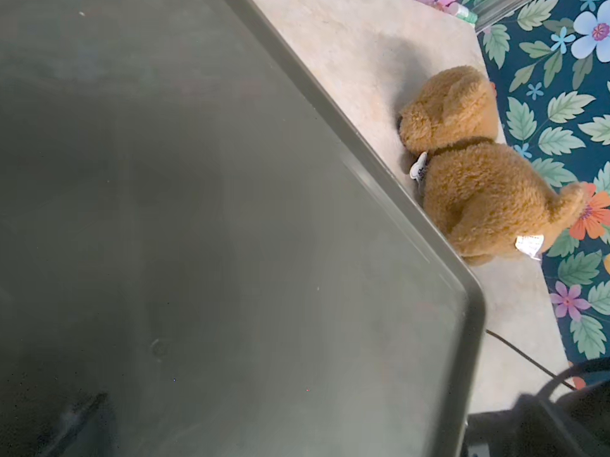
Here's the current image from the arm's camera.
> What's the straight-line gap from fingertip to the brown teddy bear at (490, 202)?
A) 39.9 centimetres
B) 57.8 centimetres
A) 39.9 centimetres
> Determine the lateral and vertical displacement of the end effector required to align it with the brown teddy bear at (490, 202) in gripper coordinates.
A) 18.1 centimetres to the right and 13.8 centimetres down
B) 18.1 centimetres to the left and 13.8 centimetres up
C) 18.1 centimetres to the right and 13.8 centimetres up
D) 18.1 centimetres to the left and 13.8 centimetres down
A) 18.1 centimetres to the right and 13.8 centimetres down
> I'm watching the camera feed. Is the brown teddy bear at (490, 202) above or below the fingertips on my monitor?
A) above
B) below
A) above
